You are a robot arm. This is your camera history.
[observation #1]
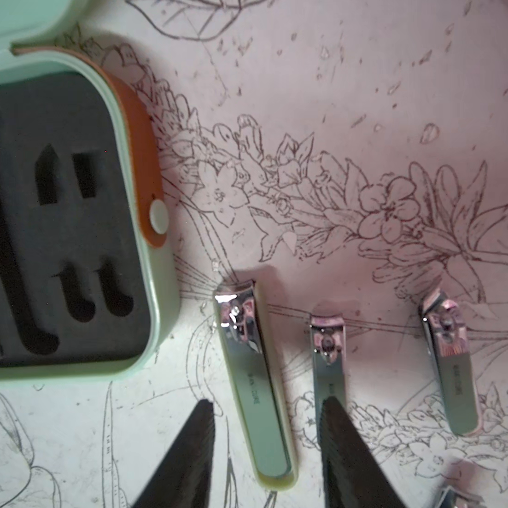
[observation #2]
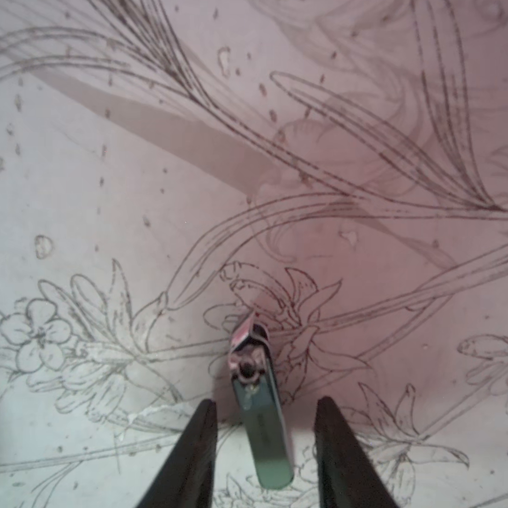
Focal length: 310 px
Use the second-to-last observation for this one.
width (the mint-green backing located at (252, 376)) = 0.019m
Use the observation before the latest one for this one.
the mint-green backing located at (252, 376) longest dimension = 0.088m
